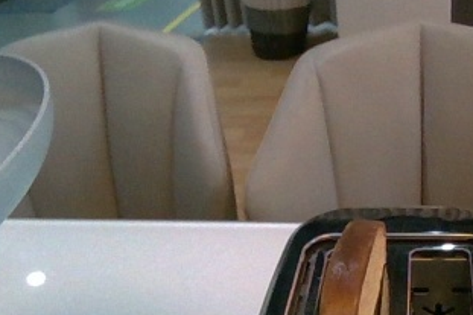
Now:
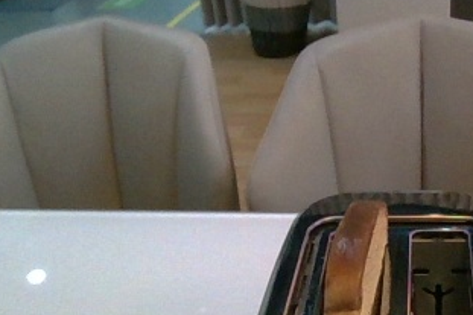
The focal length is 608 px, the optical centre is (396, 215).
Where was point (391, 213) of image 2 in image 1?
[390, 231]
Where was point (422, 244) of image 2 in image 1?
[421, 263]
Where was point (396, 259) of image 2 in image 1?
[394, 280]
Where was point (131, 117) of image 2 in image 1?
[127, 124]
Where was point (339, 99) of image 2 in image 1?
[338, 106]
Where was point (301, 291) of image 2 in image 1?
[296, 314]
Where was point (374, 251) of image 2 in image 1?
[372, 274]
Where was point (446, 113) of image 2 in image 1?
[446, 119]
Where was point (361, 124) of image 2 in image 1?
[360, 130]
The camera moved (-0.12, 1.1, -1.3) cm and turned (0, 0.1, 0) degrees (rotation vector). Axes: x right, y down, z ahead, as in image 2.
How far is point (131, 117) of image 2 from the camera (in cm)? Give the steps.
Match in image 1: (127, 124)
Lens distortion: small
With the camera's turn undone = (127, 124) rotated by (0, -0.1, 0) degrees = (126, 124)
Disparity in y = 124 - 117 = 7 px, too small to triangulate
Depth ≈ 95.0 cm
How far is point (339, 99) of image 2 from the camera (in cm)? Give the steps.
Match in image 1: (338, 106)
Lens distortion: small
With the camera's turn undone = (338, 106) rotated by (0, -0.1, 0) degrees = (337, 106)
Disparity in y = 106 - 99 = 7 px, too small to triangulate
Depth ≈ 86.9 cm
